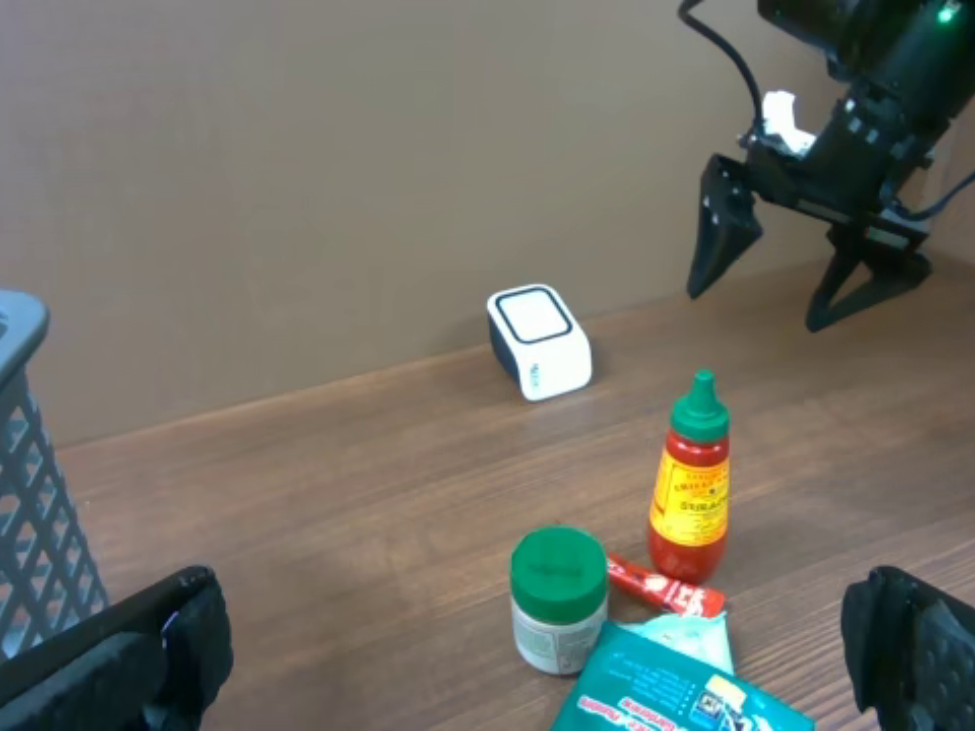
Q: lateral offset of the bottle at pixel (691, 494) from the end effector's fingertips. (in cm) 10.4 centimetres right.
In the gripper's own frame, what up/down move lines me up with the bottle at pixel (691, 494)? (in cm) 21.6 centimetres down.
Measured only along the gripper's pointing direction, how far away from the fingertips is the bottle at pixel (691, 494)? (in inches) About 12.3 inches.
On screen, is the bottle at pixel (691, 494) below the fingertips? No.
